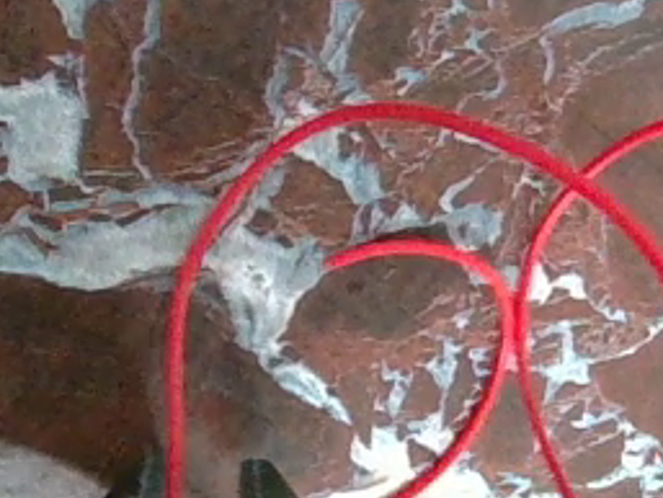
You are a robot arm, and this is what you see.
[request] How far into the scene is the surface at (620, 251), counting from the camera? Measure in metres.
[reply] I'd say 0.172 metres.
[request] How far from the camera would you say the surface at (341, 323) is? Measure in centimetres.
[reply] 15.2 centimetres from the camera.
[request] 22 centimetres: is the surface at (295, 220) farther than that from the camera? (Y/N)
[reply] N.
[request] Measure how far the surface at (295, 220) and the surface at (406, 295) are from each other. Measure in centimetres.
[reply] roughly 2.4 centimetres
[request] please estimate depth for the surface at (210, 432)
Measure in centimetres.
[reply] The camera is 14.8 centimetres from the surface at (210, 432).
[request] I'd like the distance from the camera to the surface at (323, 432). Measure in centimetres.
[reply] 15.8 centimetres from the camera.
